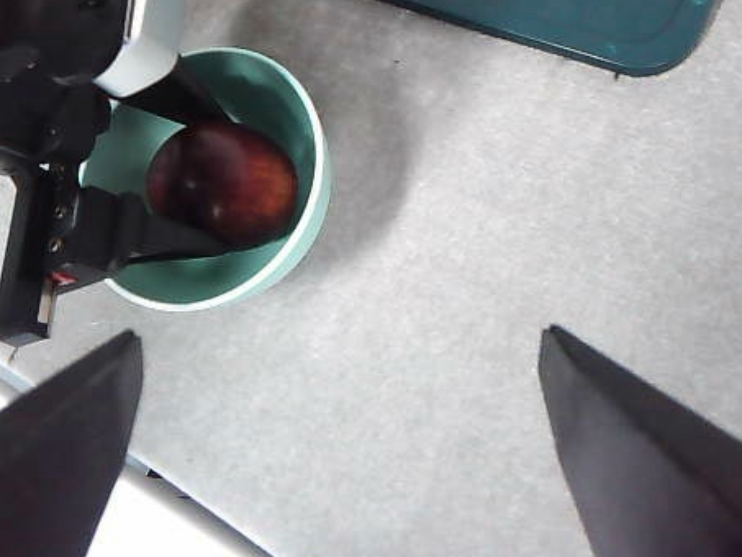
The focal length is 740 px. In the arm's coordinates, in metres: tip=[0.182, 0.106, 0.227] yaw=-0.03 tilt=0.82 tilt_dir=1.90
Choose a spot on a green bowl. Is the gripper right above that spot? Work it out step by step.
Green bowl: at (253, 87)
Going straight down, the gripper lands at: (515, 426)
Offset right in the picture ≈ -0.101 m
Offset up in the picture ≈ 0.148 m
Picture right, in the arm's axes = (cos(yaw), sin(yaw)) = (cos(-0.03), sin(-0.03)) = (1.000, -0.030)
Picture up, in the arm's axes = (-sin(yaw), cos(yaw)) = (0.030, 1.000)
Move = offset right · picture right + offset up · picture up = -0.101 · (1.000, -0.030) + 0.148 · (0.030, 1.000) = (-0.097, 0.151) m
New position = tip + move = (0.182, 0.106) + (-0.097, 0.151) = (0.085, 0.257) m
Distance to move = √((-0.097)² + 0.151²) = 0.179 m
Lined up (within 0.02 m)? 0.179 ≥ 0.02, so no
